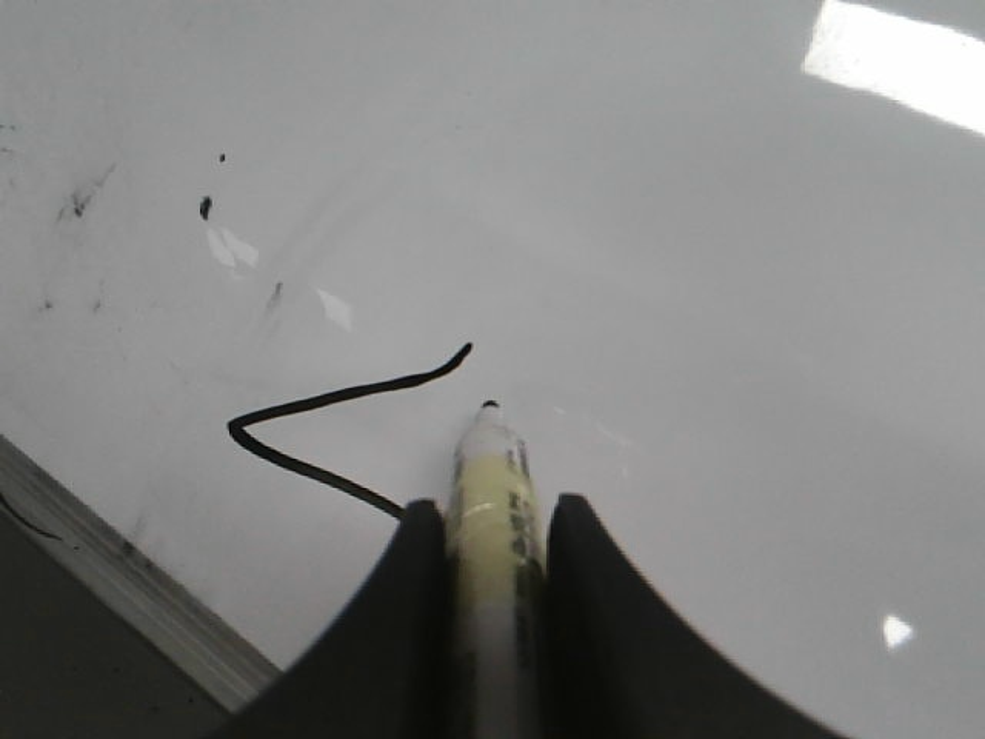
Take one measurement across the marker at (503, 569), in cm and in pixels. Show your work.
Physical size ≈ 1.3 cm
Edges: (453, 572), (544, 568)
Apparent size = √((544 - 453)² + (572 - 568)²) = 91 px
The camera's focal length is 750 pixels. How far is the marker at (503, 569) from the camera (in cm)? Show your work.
Depth = focal length · physical size / apparent size = 750 · 1.3 / 91 = 10.7 cm
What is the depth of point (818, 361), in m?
0.182
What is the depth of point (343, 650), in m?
0.075
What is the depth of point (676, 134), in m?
0.195
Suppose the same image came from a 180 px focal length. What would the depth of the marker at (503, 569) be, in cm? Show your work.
Depth = focal length · physical size / apparent size = 180 · 1.3 / 91 = 2.6 cm
